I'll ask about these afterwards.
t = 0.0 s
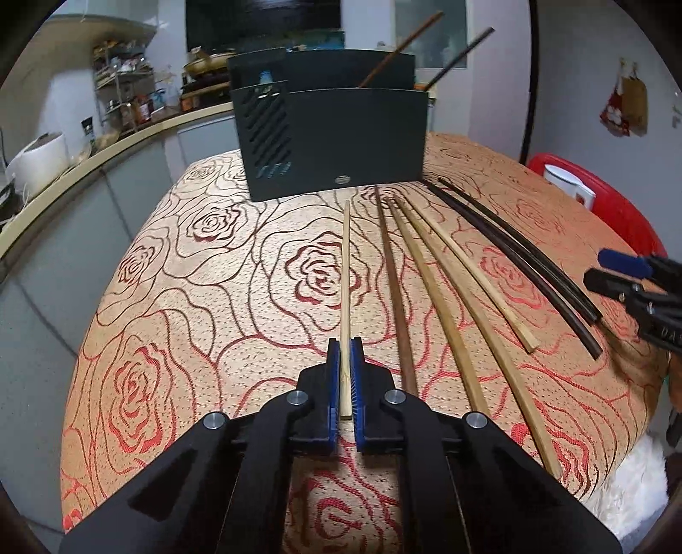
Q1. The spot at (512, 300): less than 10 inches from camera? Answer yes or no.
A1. Yes

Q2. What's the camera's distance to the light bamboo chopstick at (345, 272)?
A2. ~7.0 inches

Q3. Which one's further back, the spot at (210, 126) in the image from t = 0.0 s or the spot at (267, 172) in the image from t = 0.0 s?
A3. The spot at (210, 126) in the image from t = 0.0 s

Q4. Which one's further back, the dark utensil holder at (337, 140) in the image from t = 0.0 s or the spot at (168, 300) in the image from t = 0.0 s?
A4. The dark utensil holder at (337, 140) in the image from t = 0.0 s

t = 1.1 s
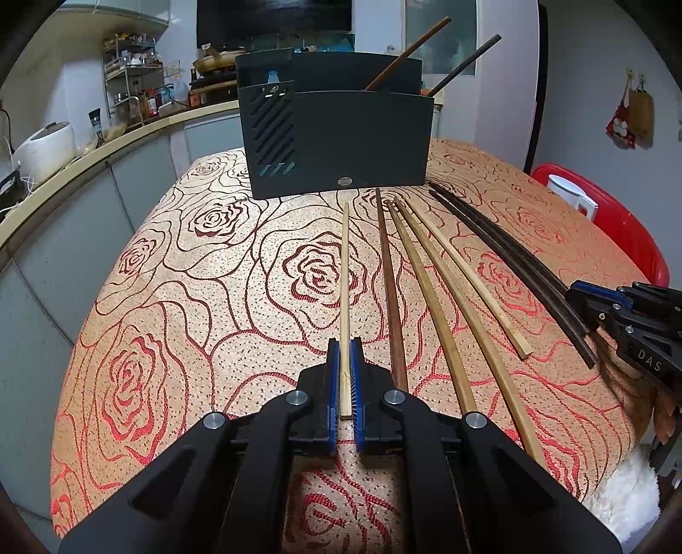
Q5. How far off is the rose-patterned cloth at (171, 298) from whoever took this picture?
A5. ~6.3 inches

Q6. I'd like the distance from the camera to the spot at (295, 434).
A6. ~2.6 inches

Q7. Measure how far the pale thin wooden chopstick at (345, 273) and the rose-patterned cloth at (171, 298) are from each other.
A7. ~5.0 inches

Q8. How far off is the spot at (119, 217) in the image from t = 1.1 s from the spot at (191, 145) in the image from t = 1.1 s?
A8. ~19.8 inches

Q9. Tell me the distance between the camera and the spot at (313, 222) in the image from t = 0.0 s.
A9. ~9.0 inches

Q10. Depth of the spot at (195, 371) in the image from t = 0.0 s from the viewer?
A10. ~4.8 inches

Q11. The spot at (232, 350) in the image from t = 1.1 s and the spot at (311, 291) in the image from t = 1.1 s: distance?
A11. ~2.4 inches

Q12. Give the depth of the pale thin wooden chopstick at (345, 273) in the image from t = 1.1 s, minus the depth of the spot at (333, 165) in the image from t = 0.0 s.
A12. -3.3 inches

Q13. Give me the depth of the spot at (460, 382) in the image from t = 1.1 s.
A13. ~4.5 inches

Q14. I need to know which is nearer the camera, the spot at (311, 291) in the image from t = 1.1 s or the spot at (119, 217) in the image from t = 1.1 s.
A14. The spot at (311, 291) in the image from t = 1.1 s

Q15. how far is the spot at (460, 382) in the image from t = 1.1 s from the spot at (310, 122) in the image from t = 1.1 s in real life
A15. ~9.9 inches

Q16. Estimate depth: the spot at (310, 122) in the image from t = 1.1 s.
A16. ~8.8 inches

